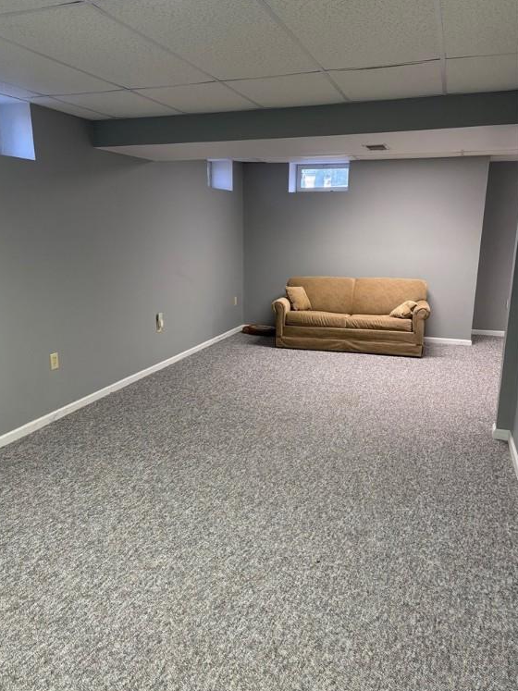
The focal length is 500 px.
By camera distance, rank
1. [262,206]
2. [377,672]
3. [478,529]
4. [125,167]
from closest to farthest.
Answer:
[377,672] < [478,529] < [125,167] < [262,206]

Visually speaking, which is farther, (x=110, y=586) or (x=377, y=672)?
(x=110, y=586)

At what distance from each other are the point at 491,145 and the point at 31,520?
3.77m

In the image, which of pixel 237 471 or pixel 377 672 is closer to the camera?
pixel 377 672

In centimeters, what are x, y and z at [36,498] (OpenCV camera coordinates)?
(-119, 82, 267)

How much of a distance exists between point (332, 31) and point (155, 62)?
0.86 m

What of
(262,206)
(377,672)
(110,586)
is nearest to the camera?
(377,672)

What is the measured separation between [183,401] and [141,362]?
880 mm

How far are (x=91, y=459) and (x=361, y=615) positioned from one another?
6.27ft

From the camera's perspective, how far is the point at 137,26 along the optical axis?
76.3 inches

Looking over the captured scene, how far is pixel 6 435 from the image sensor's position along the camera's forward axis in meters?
3.32

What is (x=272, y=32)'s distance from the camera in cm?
199

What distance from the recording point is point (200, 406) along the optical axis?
157 inches

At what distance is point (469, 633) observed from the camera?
1.80m

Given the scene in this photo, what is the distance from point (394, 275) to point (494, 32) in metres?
4.44

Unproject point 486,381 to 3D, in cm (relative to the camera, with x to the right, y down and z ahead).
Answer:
(213, 34, 470)

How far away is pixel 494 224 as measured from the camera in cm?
642

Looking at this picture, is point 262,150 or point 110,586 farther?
point 262,150

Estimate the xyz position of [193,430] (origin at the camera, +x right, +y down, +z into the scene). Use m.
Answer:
(-0.46, 0.60, 3.52)

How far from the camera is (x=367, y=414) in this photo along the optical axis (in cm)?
386

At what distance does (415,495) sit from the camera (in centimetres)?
271

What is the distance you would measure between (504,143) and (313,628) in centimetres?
332

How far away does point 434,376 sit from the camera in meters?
4.88
